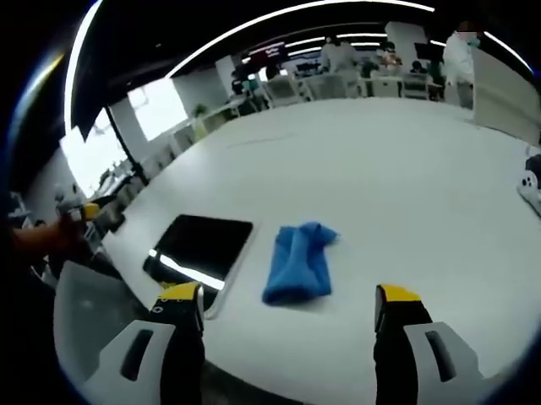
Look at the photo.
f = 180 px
Query: What's the range from the camera to pixel (283, 109)?
Result: 97.7 centimetres
Query: Which of pixel (398, 203) or pixel (180, 153) is the shorter distance from the camera?
Result: pixel (398, 203)
Query: What's the camera's distance to pixel (327, 342)?
Result: 13.0 centimetres
